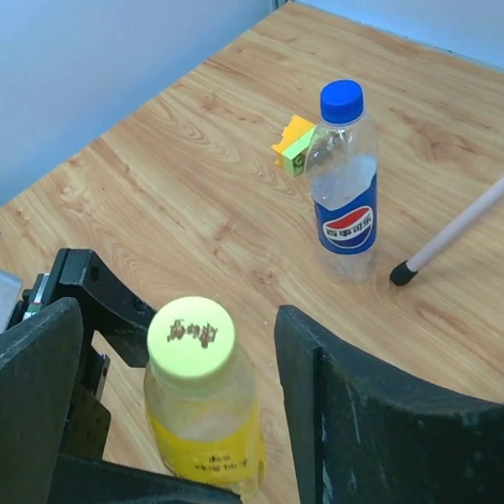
Scanning the photo from the right edge inward, does the yellow cap located at (191, 327) show up later than the blue cap located at (342, 93)?
(1) no (2) yes
Answer:
(2) yes
Rotate the picture so its left edge becomes the top. Is the blue cap located at (342, 93) now below or above the yellow cap located at (191, 327)?
(1) above (2) below
Answer:
(2) below
A scanner reads this picture one horizontal line at a time, beginning with the bottom line. Which of the yellow cap located at (191, 327) or the blue cap located at (342, 93) does it reach first?
(1) the blue cap (2) the yellow cap
Answer:
(2) the yellow cap
Which direction should the yellow cap located at (191, 327) be pushed, toward the camera or away from the camera, so it ends up the same distance from the lens as the blue cap located at (342, 93)?
(1) away from the camera (2) toward the camera
Answer:
(1) away from the camera
A rope from the camera is just long enough to reach the yellow cap located at (191, 327). Would it reach the blue cap located at (342, 93) too?
(1) no (2) yes
Answer:
(1) no
Ranking the objects by how close they appear to the image's bottom edge, closest first, does the yellow cap located at (191, 327) rank above the blue cap located at (342, 93)?
(1) no (2) yes
Answer:
(2) yes
